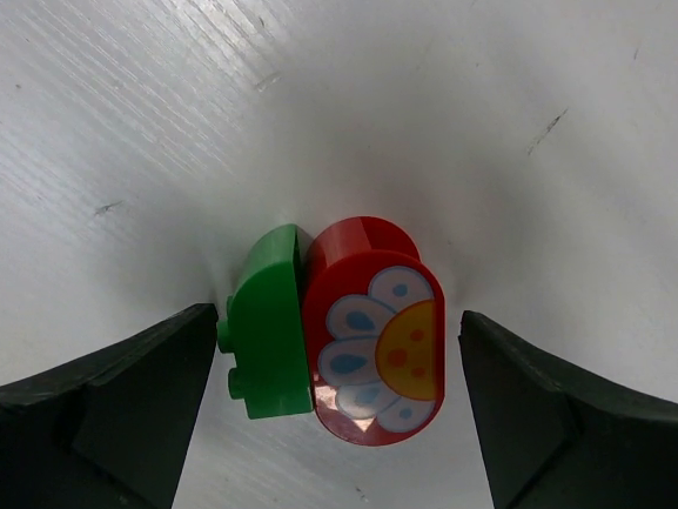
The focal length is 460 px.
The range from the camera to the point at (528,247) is 6.1 inches.
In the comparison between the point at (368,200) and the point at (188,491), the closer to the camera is the point at (368,200).
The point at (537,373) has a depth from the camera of 3.5 inches.
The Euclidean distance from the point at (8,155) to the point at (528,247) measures 6.4 inches.
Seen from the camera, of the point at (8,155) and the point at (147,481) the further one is the point at (8,155).
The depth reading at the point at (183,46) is 5.0 inches.
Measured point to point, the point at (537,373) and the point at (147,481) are 3.5 inches apart.
